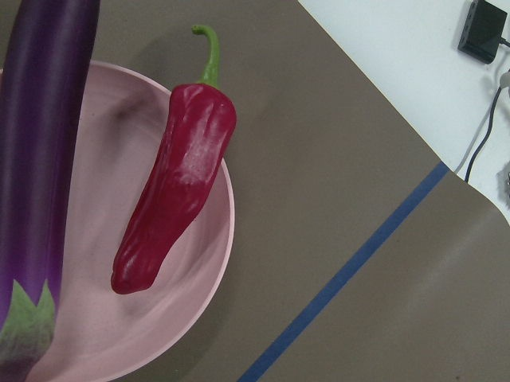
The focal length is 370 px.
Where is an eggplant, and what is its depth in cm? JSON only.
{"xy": [52, 39], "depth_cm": 19.5}
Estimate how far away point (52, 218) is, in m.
0.205
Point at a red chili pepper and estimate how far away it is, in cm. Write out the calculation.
Pixel: (201, 125)
Opposite edges: (142, 289), (218, 64)
Size in pixels = √((218 - 142)² + (289 - 64)²) = 237 px
Real size ≈ 15.1 cm
Distance = focal length × real size / size in pixels = 370 × 15.1 / 237 = 23.6 cm
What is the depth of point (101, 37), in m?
0.272
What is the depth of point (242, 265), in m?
0.268
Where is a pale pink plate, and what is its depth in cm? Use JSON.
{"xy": [110, 333], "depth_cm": 23.9}
